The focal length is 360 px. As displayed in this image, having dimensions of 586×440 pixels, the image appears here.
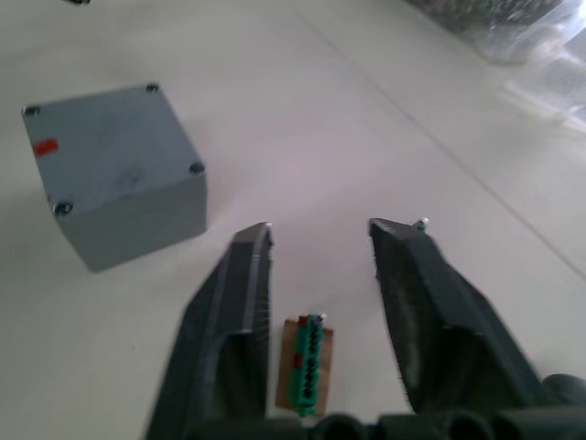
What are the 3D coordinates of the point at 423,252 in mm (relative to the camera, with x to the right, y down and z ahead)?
(27, 7, 74)

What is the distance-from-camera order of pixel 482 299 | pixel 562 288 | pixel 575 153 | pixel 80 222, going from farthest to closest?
1. pixel 575 153
2. pixel 562 288
3. pixel 80 222
4. pixel 482 299

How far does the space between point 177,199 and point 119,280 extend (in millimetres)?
59

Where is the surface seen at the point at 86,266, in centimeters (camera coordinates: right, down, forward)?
(-11.4, 2.7, 19.5)

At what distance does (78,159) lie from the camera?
0.166 meters

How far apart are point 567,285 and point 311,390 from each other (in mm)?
195

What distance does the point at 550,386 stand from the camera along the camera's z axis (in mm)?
172

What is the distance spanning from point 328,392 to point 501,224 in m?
0.183

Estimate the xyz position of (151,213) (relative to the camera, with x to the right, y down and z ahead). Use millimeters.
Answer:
(-70, -2, 177)

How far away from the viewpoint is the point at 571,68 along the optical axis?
395mm

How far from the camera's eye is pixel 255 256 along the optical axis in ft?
0.255

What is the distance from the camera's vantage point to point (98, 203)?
0.509 ft

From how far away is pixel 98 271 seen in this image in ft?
0.635

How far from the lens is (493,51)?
1.303 feet

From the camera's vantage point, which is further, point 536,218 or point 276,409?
point 536,218

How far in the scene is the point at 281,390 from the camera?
17.1 centimetres

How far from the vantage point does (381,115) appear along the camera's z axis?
31.8 centimetres

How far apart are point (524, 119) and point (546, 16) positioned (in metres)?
0.118

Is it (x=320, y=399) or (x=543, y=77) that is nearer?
(x=320, y=399)

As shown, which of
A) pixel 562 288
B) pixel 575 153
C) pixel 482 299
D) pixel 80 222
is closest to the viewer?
pixel 482 299

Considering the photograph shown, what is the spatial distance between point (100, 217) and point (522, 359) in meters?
0.164

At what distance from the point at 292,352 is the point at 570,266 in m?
0.210

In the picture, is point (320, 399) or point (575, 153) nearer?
point (320, 399)
